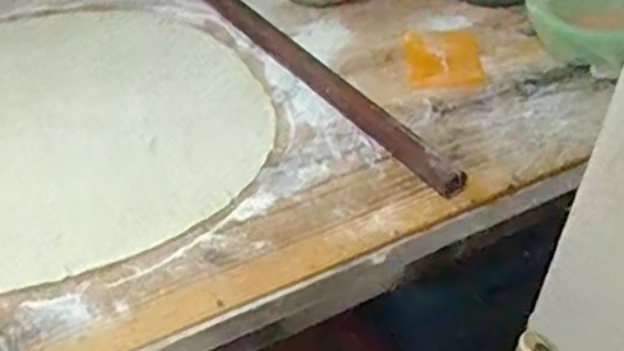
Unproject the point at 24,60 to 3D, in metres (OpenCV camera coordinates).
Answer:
(-0.409, -0.164, 1.057)

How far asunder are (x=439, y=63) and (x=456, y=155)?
0.689ft

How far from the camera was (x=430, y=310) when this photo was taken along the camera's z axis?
1328mm

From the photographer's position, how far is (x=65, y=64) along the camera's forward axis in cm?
109.2

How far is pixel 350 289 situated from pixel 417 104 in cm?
31.8

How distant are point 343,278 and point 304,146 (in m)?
0.197

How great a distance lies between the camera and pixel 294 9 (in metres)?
1.161

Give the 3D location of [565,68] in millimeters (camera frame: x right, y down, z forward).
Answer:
(357, -151, 1051)

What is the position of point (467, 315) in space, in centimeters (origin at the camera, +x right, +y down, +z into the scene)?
(27.7, 25.0, 133.3)

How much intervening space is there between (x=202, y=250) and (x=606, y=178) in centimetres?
40.1

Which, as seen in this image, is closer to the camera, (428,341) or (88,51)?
(88,51)

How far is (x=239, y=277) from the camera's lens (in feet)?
2.490

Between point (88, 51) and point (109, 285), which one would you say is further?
point (88, 51)

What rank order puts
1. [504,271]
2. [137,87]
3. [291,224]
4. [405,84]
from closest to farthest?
[291,224], [405,84], [137,87], [504,271]

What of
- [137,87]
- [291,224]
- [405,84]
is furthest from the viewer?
[137,87]

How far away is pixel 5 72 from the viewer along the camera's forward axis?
3.387 feet

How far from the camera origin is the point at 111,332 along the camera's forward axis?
0.702 metres

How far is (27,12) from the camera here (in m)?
1.139

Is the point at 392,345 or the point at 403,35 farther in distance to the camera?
the point at 392,345

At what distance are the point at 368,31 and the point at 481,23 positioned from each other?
176 millimetres

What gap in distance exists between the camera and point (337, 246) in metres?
0.798

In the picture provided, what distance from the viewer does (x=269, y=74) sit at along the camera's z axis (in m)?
1.025

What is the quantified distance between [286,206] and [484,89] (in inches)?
13.96
